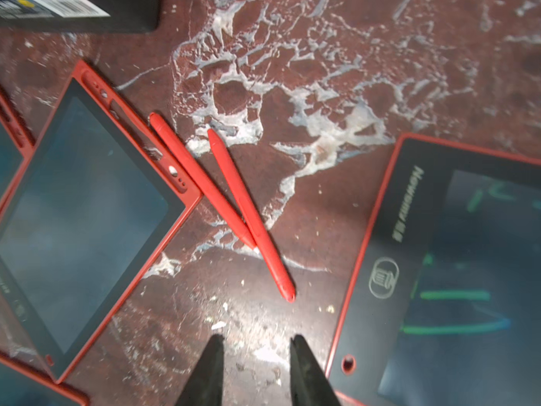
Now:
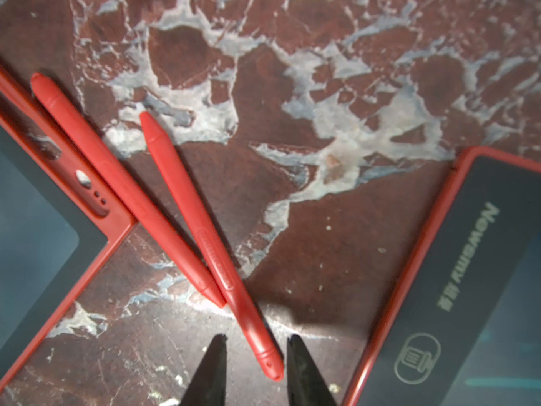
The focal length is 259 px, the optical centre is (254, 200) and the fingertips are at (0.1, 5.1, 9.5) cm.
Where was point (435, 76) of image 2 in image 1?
[377, 95]
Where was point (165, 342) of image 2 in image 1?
[217, 278]
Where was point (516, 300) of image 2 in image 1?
[446, 232]
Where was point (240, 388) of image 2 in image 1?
[266, 311]
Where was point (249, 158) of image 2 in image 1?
[269, 151]
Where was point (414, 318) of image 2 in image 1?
[378, 248]
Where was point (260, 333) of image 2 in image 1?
[278, 267]
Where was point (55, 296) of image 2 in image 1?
[150, 247]
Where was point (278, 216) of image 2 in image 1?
[288, 186]
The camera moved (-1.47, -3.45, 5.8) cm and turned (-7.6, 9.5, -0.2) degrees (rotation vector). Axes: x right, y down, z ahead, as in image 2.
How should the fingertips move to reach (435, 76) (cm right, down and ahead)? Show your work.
In image 1: (377, 95)
Lens distortion: small
Without the rotation = (377, 95) rotated by (7.6, -9.5, 0.2) degrees = (334, 61)
Parallax in x = 334 - 435 = -101 px
Pixels from centre = 334 - 254 = 80 px
Depth = (focal length * move right - pixels from centre * move ahead) / parallax = (259 * (-1.47) - 80 * 5.8) / (-101) = (-380.73 - 464) / (-101) = -844.73 / (-101) = 8.4 cm
Right of the camera ≈ 5.8 cm
Down from the camera ≈ -3.7 cm
Offset = (right, down, depth) - fingertips = (5.8, -3.7, 8.4) - (0.1, 5.1, 9.5) = (5.7, -8.8, -1.1) cm
Between the fingers? no
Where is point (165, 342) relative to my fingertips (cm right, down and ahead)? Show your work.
In image 1: (217, 278)
Lens distortion: small
Without the rotation = (217, 278) rotated by (7.6, -9.5, 0.2) degrees = (173, 244)
Parallax in y = 244 - 342 = -98 px
Pixels from centre = 244 - 200 = 44 px
Depth = (focal length * move down - pixels from centre * move ahead) / parallax = (259 * (-3.45) - 44 * 5.8) / (-98) = (-893.55 - 255.2) / (-98) = -1148.75 / (-98) = 11.7 cm
Right of the camera ≈ -4.0 cm
Down from the camera ≈ 6.0 cm
Offset = (right, down, depth) - fingertips = (-4.0, 6.0, 11.7) - (0.1, 5.1, 9.5) = (-4.1, 0.9, 2.2) cm
Between the fingers? no
